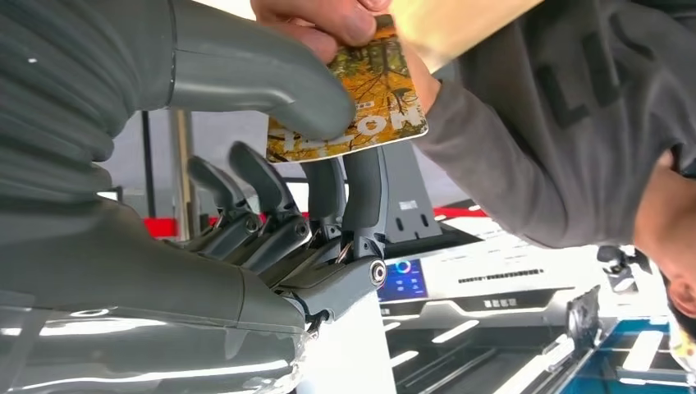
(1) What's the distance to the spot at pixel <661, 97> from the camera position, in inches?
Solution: The depth is 14.0 in.
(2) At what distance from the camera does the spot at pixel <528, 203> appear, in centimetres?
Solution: Estimated at 39.0 cm.
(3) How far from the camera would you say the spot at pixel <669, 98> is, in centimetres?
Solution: Around 35.5 cm.
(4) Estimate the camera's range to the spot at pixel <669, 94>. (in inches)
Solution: Maybe 14.0 in.
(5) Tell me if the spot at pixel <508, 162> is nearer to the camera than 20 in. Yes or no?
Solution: yes
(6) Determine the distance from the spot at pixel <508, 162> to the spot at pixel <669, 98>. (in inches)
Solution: Looks like 6.8 in.
